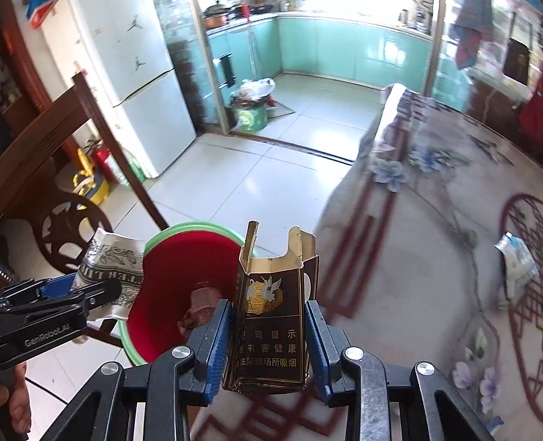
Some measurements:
Q1. how far is the spot at pixel <111, 217> from the table near <441, 222> in real life
No need to be exact. Tell me briefly.
A1. Straight line: 1678mm.

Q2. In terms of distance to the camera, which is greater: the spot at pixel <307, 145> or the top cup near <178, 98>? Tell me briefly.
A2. I can't find the top cup in this picture.

Q3. the depth at the spot at pixel <87, 291>? No need to be exact. Tell me briefly.
A3. 138mm from the camera.

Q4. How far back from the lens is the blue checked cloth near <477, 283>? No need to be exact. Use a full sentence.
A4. This image doesn't seem to have a blue checked cloth in it.

